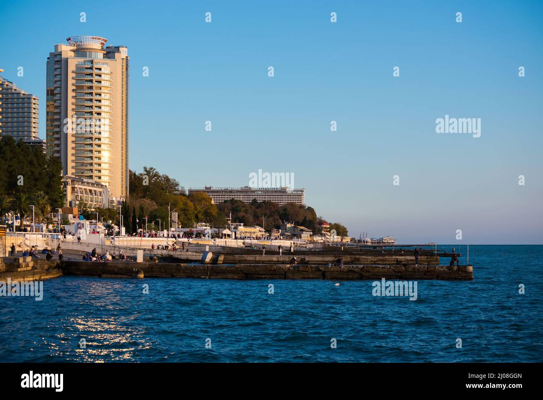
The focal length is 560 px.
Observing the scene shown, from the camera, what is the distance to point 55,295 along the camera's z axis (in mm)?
32219

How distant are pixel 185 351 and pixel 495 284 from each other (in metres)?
38.0

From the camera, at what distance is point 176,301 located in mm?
32500

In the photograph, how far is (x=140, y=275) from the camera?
150ft

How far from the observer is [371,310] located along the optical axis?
30.6 meters

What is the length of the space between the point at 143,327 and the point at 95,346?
434cm

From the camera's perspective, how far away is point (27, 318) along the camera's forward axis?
24609 mm

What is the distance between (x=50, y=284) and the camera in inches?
1495

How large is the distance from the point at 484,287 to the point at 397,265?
721cm

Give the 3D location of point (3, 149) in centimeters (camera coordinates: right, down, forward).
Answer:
(-3534, -660, 7400)

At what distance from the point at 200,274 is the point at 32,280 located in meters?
14.1

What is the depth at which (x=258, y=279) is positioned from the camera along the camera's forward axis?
48.6 meters

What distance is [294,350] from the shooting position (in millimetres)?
19688

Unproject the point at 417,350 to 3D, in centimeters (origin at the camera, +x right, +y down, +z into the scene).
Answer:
(521, 537, 2012)

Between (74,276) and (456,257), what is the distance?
37193 millimetres

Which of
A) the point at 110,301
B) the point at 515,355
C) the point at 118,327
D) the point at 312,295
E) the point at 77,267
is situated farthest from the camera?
the point at 77,267

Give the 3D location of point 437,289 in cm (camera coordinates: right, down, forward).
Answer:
(1249, 671, 4216)

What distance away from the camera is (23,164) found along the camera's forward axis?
75.7 metres

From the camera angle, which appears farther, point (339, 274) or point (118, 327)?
point (339, 274)

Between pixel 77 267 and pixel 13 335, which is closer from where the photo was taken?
pixel 13 335

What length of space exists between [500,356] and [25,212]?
216 feet
